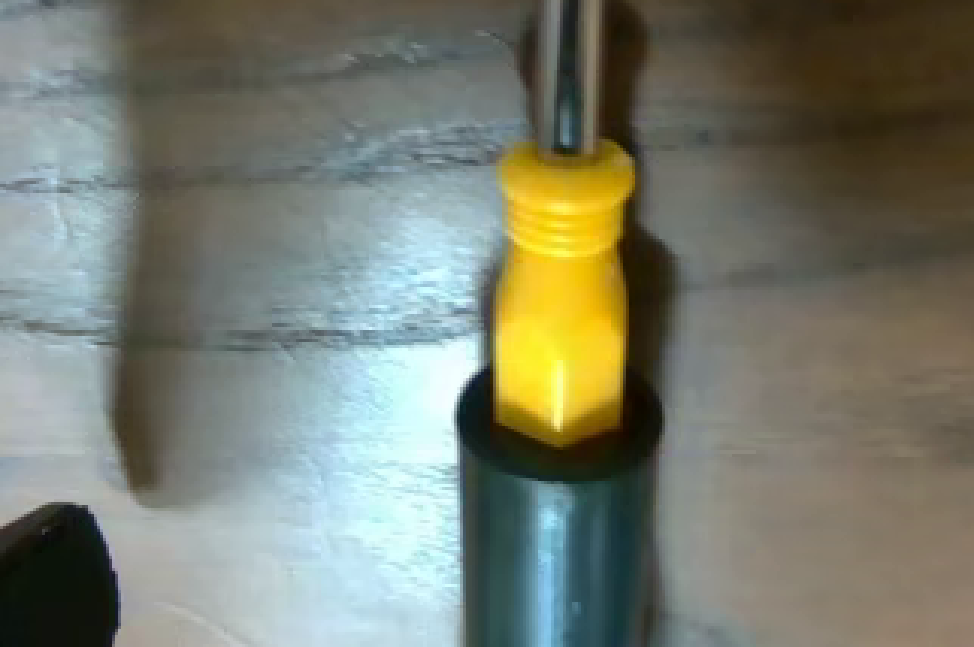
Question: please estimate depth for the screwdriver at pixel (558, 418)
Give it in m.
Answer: 0.081 m.

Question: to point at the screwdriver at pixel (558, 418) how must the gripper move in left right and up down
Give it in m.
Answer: Right 0.001 m, up 0.023 m.

